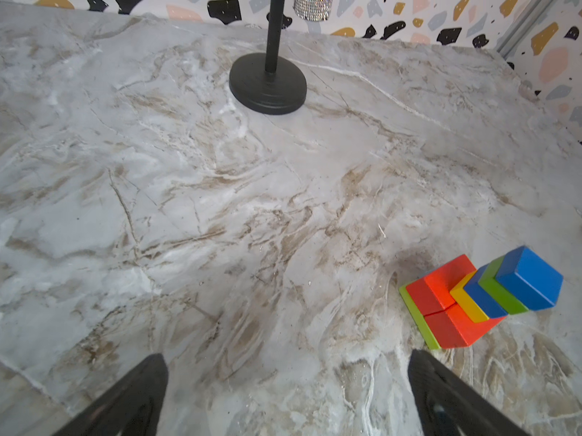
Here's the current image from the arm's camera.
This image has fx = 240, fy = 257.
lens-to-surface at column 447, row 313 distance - 8 in
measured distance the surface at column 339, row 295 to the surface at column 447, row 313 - 4 in
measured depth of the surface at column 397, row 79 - 18 in
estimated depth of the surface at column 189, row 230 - 10 in
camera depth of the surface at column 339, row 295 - 10 in
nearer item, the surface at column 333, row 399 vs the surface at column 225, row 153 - the surface at column 333, row 399
